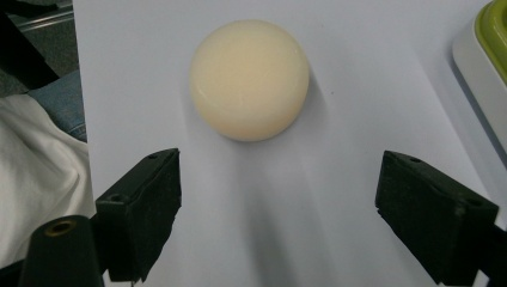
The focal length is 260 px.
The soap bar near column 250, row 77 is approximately 6.2 centimeters in width.
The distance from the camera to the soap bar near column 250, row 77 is 12.8 centimeters.
